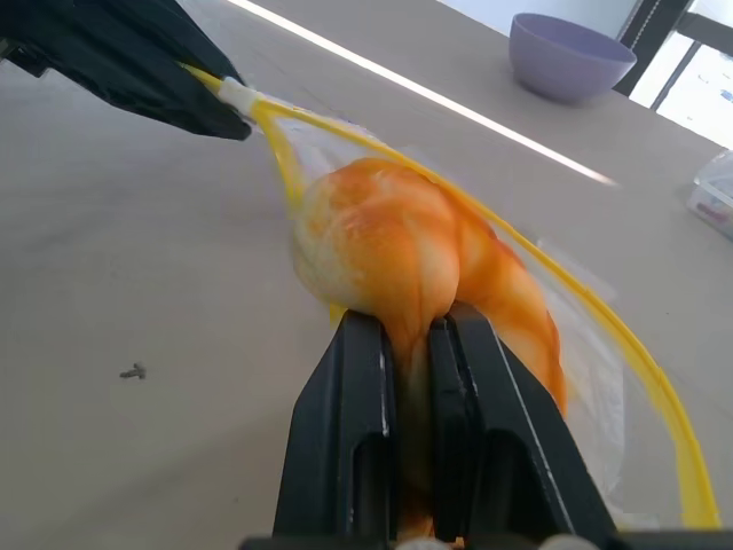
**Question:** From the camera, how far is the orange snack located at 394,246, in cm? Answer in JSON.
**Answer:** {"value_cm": 7.5}

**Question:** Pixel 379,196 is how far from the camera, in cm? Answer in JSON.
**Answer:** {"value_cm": 8.4}

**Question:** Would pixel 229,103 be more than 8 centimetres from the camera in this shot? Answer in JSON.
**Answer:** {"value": true}

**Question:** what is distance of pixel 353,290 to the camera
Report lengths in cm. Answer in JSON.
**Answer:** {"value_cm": 7.7}

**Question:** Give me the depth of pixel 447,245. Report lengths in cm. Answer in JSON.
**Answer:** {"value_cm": 8.0}

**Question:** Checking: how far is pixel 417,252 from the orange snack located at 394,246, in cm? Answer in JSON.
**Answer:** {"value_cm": 0.4}

